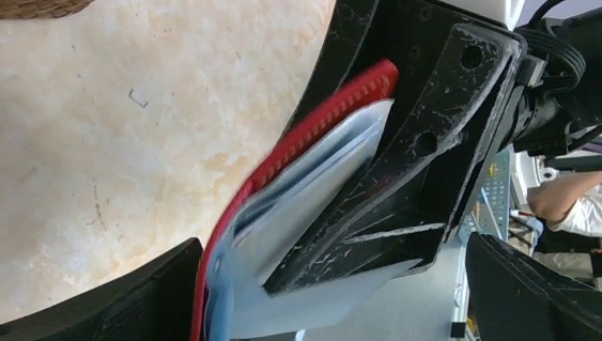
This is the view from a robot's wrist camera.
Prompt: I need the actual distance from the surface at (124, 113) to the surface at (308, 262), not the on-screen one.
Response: 8.4 inches

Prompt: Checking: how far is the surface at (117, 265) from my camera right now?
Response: 11.7 inches

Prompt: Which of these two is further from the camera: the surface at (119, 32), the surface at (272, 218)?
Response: the surface at (119, 32)

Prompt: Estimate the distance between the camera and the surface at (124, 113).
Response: 12.5 inches

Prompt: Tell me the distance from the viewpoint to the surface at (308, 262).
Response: 6.1 inches

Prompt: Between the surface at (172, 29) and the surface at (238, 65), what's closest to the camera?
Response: the surface at (172, 29)

